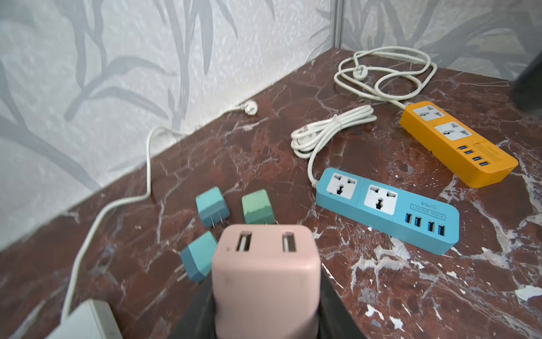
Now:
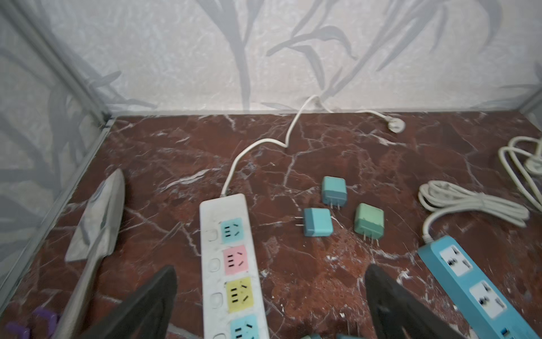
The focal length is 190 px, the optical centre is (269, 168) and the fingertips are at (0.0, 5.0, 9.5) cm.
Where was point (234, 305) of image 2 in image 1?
out of view
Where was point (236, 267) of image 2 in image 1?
out of view
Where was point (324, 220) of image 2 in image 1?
[206, 247]
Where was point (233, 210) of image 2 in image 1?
[77, 334]
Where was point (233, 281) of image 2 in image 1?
out of view
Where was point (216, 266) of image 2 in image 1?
out of view
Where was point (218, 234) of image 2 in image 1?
out of view
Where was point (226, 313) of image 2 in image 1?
out of view
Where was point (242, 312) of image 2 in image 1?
out of view
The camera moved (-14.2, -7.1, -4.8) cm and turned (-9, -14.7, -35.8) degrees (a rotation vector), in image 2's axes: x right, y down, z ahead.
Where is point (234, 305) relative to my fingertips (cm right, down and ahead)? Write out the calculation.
Match in image 1: out of view, so can't triangulate
Depth by eye ≈ 25.4 cm
Right of the camera ≈ -4.7 cm
Down from the camera ≈ 17.1 cm
From the fingertips = (right, down, depth) - fingertips = (-4.7, 17.1, 25.4) - (0.0, 5.0, 9.5) = (-4.7, 12.1, 15.9) cm
Is that point where the fingertips would close? no
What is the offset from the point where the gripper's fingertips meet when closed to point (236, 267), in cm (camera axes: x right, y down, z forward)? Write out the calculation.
Match in image 1: out of view, so can't triangulate
Depth by eye ≈ 28.0 cm
Right of the camera ≈ -4.9 cm
Down from the camera ≈ 13.7 cm
From the fingertips = (right, down, depth) - fingertips = (-4.9, 13.7, 28.0) - (0.0, 5.0, 9.5) = (-4.9, 8.7, 18.5) cm
Is that point where the fingertips would close? no
